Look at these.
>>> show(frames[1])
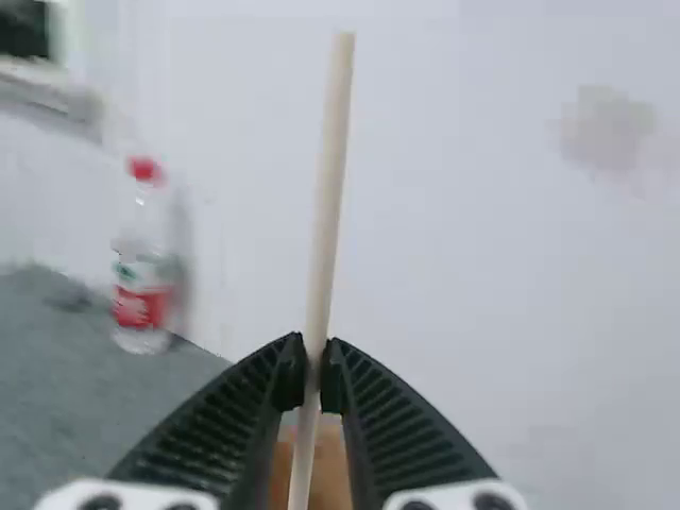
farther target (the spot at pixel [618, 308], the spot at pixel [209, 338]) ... The spot at pixel [209, 338].
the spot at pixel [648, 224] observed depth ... 412mm.
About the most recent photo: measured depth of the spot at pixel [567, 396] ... 479mm.
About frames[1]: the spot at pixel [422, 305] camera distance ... 517mm.
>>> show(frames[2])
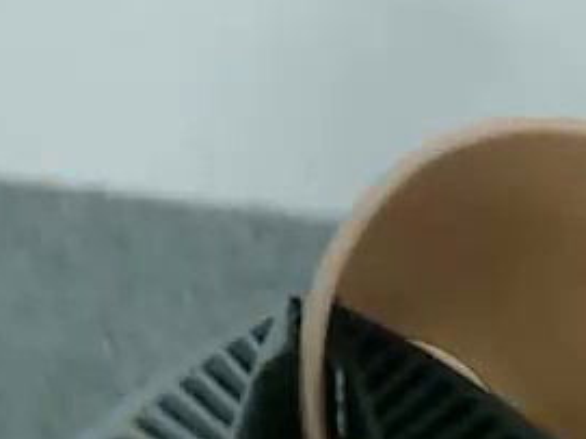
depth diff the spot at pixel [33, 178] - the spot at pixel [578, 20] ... -83mm.
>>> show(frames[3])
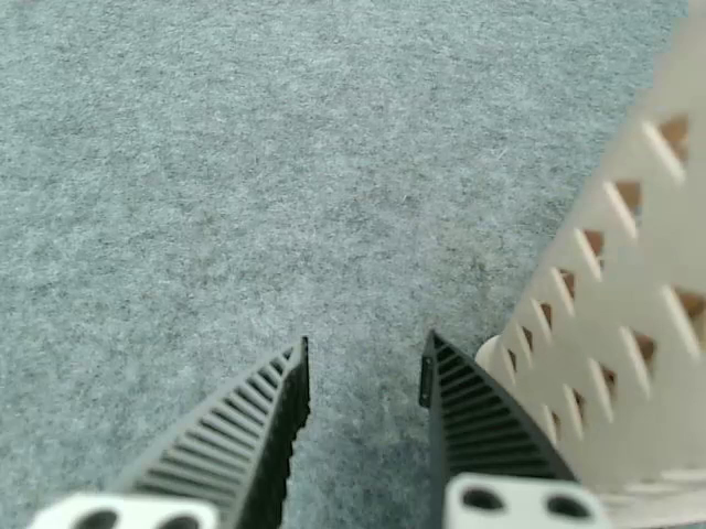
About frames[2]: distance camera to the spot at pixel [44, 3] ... 423mm.
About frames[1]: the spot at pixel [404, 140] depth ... 484mm.
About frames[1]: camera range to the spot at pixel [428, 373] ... 534mm.
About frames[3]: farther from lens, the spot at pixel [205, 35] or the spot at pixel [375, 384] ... The spot at pixel [205, 35].
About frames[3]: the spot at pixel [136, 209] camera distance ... 198mm.
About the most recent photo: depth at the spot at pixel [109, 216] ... 196mm.
